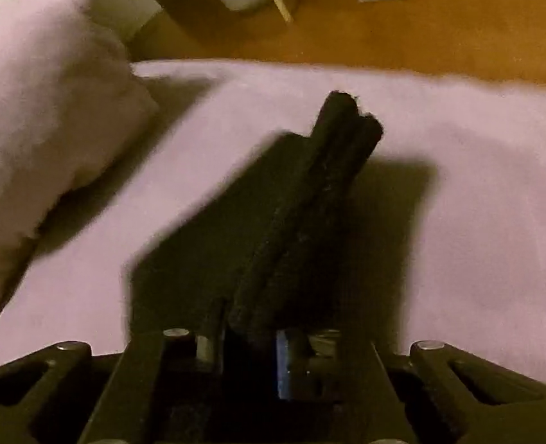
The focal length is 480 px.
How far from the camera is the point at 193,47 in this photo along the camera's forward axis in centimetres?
216.3

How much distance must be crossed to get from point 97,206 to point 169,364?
0.32m

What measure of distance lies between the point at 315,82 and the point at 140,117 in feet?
0.64

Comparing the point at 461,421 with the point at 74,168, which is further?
the point at 74,168

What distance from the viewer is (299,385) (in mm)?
94

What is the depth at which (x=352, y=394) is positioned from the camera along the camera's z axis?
7.3 cm

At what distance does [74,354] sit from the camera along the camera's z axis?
83 millimetres

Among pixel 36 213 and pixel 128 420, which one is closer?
pixel 128 420

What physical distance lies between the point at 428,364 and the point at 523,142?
123mm

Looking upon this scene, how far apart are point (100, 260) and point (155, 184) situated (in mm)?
68

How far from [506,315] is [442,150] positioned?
0.268ft

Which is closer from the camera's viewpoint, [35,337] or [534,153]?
[534,153]

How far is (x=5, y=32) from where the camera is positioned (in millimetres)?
351

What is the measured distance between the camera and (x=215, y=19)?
7.372 ft

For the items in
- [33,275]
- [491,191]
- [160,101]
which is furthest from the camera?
[160,101]

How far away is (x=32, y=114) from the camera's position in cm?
34.5

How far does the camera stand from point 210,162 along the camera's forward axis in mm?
304

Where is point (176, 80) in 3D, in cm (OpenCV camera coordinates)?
(-9.5, -14.0, 45.4)

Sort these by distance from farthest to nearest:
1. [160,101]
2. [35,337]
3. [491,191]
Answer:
[160,101] > [35,337] > [491,191]

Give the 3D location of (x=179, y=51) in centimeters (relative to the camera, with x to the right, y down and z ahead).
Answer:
(-46.3, -84.9, 225.8)

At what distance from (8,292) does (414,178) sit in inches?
15.52

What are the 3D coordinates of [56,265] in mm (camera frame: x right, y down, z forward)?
(-176, 37, 364)

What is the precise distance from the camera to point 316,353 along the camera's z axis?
98mm
